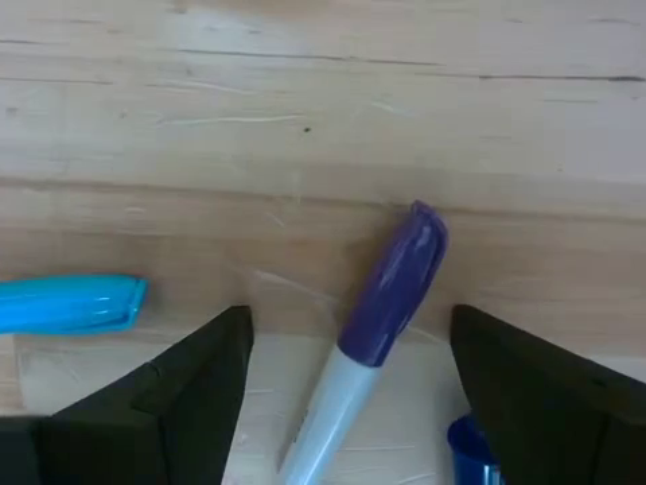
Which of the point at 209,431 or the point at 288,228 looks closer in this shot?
the point at 209,431

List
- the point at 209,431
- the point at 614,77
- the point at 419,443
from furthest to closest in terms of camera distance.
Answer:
the point at 419,443, the point at 614,77, the point at 209,431

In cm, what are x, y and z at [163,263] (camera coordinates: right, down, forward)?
(-3.8, 0.5, 10.3)

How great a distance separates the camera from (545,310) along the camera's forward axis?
0.358ft

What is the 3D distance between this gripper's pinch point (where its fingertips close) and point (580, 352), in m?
0.06

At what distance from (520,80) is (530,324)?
5.8cm

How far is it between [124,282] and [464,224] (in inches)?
3.15

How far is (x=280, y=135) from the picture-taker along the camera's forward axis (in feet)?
0.32

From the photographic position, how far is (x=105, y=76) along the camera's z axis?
93 millimetres

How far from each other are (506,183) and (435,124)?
22 mm

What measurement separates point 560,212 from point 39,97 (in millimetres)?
120

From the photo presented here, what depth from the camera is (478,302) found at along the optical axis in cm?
10.8

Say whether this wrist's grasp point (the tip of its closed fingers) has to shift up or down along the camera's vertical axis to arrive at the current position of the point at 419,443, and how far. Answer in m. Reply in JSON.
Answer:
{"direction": "down", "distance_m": 0.035}

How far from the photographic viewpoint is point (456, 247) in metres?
0.10

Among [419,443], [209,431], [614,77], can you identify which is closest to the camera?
[209,431]

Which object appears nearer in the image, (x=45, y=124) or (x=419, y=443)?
(x=45, y=124)

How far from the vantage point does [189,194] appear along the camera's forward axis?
0.327 feet

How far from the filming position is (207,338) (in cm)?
8.5

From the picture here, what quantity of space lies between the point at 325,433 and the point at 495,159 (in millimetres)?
77

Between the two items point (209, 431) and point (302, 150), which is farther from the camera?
point (302, 150)

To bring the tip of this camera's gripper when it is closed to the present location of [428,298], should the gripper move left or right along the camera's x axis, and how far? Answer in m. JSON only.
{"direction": "right", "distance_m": 0.019}

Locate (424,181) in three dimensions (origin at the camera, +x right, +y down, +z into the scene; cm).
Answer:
(2.3, -1.4, 10.0)

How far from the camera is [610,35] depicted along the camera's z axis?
94mm

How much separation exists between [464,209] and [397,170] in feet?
0.06

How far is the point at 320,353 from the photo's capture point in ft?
0.36

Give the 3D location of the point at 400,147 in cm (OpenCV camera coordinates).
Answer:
(1.7, -2.1, 9.8)

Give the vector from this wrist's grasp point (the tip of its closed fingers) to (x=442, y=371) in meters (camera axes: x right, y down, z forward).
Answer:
(0.024, 0.014, 0.003)
